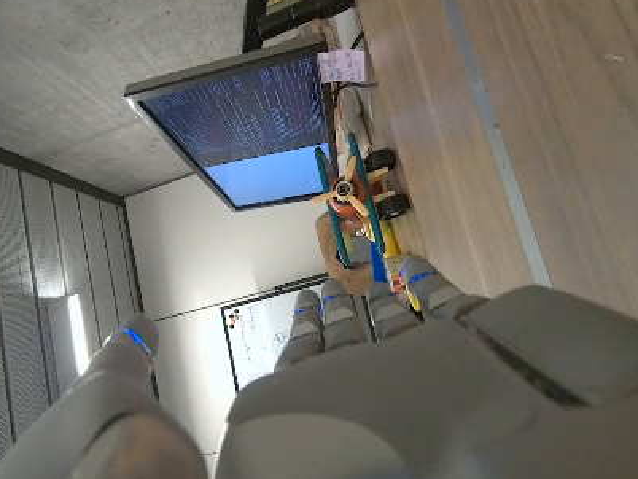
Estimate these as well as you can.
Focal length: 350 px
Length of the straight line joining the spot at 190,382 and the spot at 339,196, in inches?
about 78.4 inches
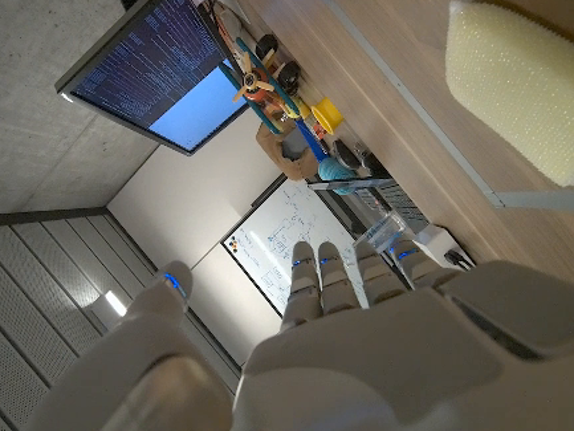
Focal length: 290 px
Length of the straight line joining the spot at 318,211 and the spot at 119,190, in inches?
about 67.6 inches
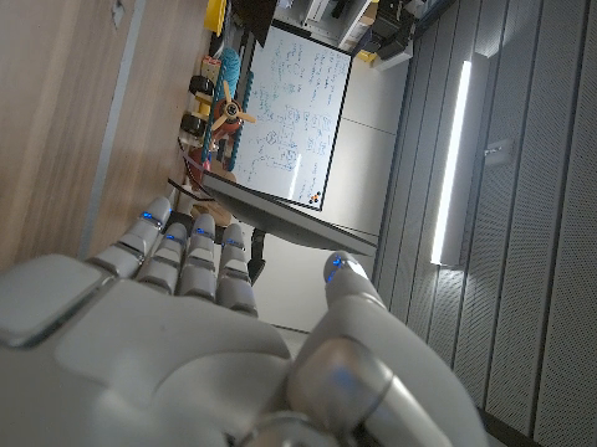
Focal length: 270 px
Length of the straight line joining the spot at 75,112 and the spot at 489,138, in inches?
about 81.6 inches
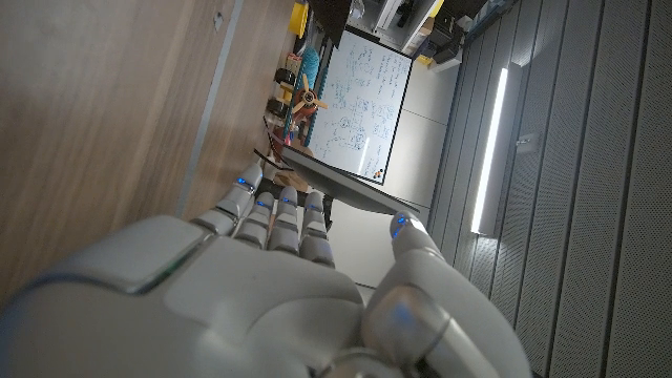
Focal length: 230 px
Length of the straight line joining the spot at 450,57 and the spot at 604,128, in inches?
about 55.4 inches
